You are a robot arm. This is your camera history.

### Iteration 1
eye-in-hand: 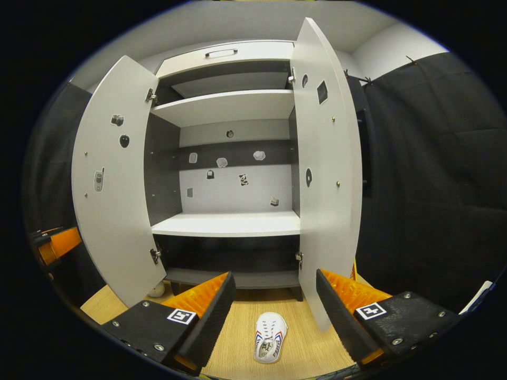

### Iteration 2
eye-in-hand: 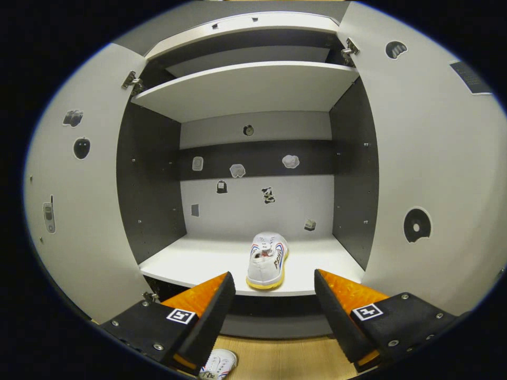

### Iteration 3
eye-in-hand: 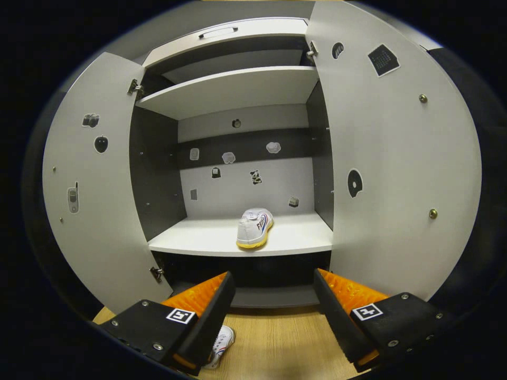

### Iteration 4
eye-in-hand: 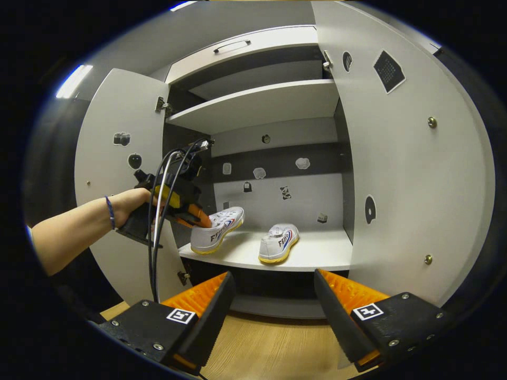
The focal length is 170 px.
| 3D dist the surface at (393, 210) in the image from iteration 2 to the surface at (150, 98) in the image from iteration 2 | 55 cm. |
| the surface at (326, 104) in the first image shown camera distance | 21 cm. |
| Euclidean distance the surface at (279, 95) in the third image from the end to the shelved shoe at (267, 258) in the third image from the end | 43 cm. |
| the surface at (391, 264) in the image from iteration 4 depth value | 11 cm. |
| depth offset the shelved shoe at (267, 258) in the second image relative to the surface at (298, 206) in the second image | -24 cm. |
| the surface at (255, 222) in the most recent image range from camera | 66 cm. |
